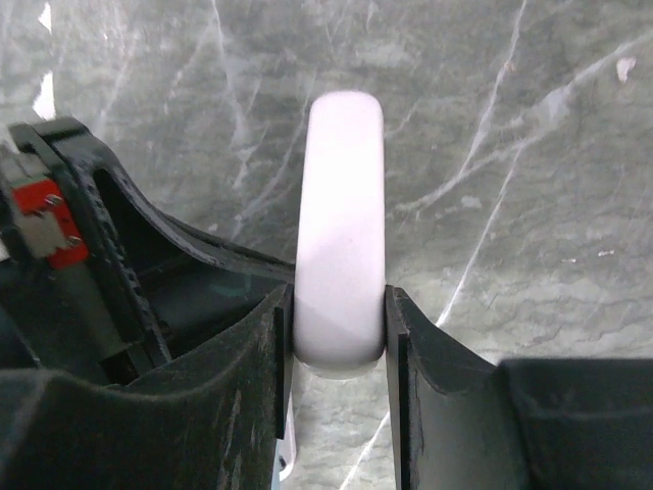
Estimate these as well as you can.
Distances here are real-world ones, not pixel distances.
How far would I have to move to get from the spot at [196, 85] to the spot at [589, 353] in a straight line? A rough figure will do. About 22 centimetres
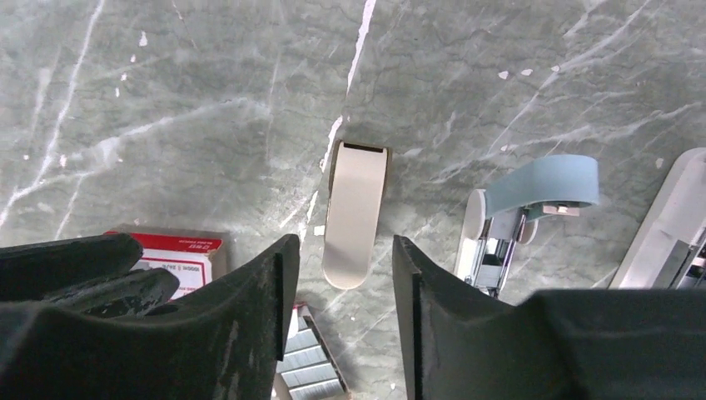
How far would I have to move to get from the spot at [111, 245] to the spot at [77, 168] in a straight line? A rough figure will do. About 9 centimetres
